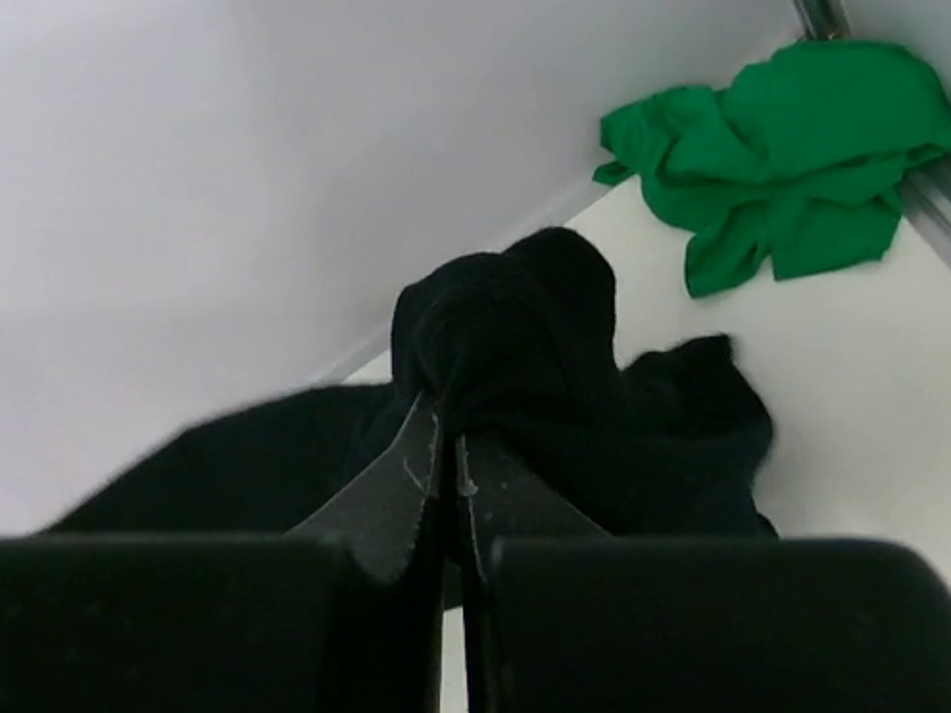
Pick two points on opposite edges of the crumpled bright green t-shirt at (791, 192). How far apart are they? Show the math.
Real size: about 17.6 cm
Endpoints: (747, 68), (819, 271)
Size in pixels = sqrt((819 - 747)^2 + (271 - 68)^2) = 215 px
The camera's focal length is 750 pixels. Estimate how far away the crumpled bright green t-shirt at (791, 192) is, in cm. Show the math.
Depth = focal length * real size / size in pixels = 750 * 17.6 / 215 = 61.4 cm
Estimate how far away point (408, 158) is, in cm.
69.5
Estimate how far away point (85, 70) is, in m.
0.550
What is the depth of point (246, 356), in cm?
84.8
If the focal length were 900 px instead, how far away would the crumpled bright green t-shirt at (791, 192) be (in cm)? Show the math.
Depth = focal length * real size / size in pixels = 900 * 17.6 / 215 = 73.7 cm
